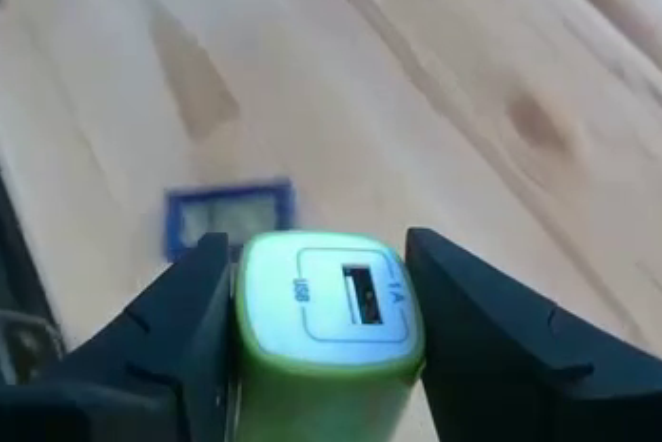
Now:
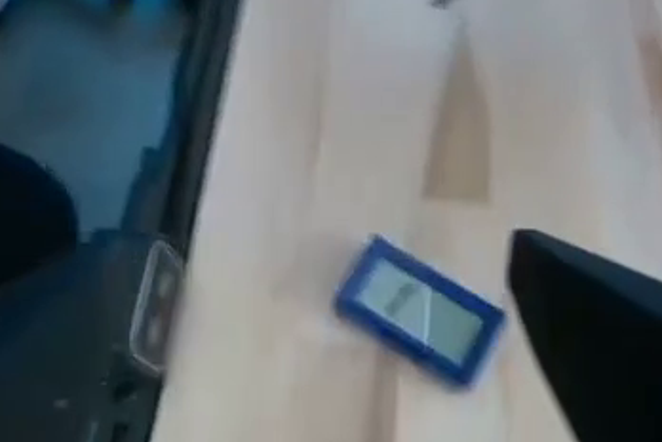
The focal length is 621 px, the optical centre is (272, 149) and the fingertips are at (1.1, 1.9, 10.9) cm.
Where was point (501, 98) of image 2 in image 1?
[204, 29]
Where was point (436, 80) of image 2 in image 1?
[149, 44]
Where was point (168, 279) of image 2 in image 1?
[28, 335]
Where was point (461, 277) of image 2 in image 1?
[251, 176]
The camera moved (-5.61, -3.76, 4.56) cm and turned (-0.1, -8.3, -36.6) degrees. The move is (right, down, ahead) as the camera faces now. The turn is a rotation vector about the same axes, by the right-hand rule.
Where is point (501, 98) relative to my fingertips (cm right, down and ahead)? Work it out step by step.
Match in image 1: (204, 29)
Lens distortion: small
Corrected for the turn = (204, 29) rotated by (0.1, 8.3, 36.6) degrees = (374, 38)
Disparity in x = 374 - 501 = -127 px
Pixels from centre = 374 - 272 = 102 px
Depth = (focal length · move right - pixels from centre · move ahead) / disparity = (621 · (-5.61) - 102 · 4.56) / (-127) = (-3483.81 - 465.12) / (-127) = -3948.93 / (-127) = 31.1 cm
Right of the camera = (x - centre x) · depth / focal length = (501 - 272) · 31.1 / 621 = 11.5 cm
Down from the camera = (y - centre y) · depth / focal length = (98 - 149) · 31.1 / 621 = -2.6 cm
Offset = (right, down, depth) - fingertips = (11.5, -2.6, 31.1) - (1.1, 1.9, 10.9) = (10.4, -4.5, 20.2) cm
Is that point where the fingertips would close? no
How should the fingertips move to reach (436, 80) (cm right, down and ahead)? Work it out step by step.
Match in image 1: (149, 44)
Lens distortion: small
Corrected for the turn = (149, 44) rotated by (0.1, 8.3, 36.6) degrees = (320, 19)
Disparity in x = 320 - 436 = -116 px
Pixels from centre = 320 - 272 = 48 px
Depth = (focal length · move right - pixels from centre · move ahead) / disparity = (621 · (-5.61) - 48 · 4.56) / (-116) = (-3483.81 - 218.88) / (-116) = -3702.69 / (-116) = 31.9 cm
Right of the camera = (x - centre x) · depth / focal length = (436 - 272) · 31.9 / 621 = 8.4 cm
Down from the camera = (y - centre y) · depth / focal length = (80 - 149) · 31.9 / 621 = -3.5 cm
Offset = (right, down, depth) - fingertips = (8.4, -3.5, 31.9) - (1.1, 1.9, 10.9) = (7.3, -5.4, 21.0) cm
Is that point where the fingertips would close? no
